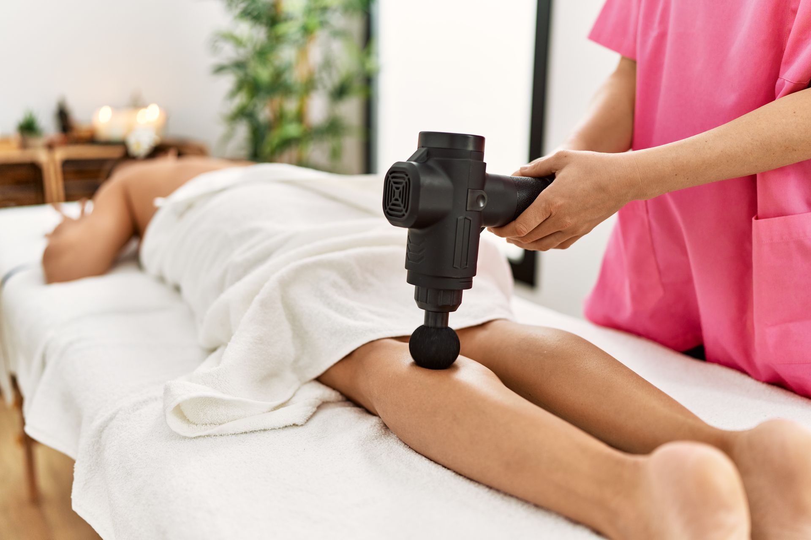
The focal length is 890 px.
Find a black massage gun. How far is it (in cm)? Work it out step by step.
Location: (447, 227)
Opposite edges: (426, 366), (462, 134)
Apparent size = √((462 - 426)² + (366 - 134)²) = 235 px
Actual size ≈ 24.0 cm
Distance from the camera = focal length × actual size / apparent size = 890 × 24.0 / 235 = 90.9 cm
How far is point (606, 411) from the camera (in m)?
0.945
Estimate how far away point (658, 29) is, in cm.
120.3
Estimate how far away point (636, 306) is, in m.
1.313
